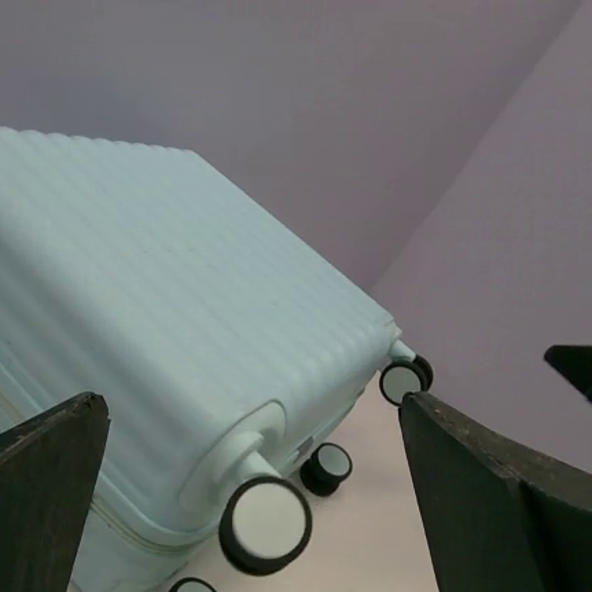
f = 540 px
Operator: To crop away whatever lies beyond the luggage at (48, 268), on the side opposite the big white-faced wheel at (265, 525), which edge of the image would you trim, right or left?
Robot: left
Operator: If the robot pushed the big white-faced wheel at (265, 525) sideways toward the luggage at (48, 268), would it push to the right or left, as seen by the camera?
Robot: left
